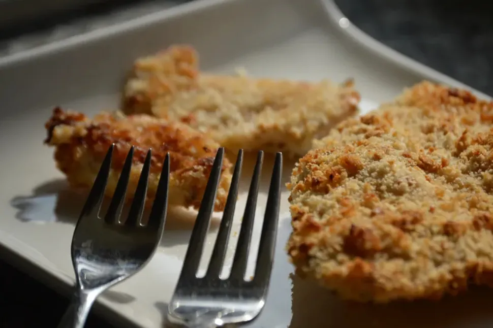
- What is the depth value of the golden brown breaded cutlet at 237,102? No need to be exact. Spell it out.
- thirty-four centimetres
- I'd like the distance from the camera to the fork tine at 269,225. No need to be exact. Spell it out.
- twenty-six centimetres
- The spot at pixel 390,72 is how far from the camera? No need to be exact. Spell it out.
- thirty-eight centimetres
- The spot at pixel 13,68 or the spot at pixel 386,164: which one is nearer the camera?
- the spot at pixel 386,164
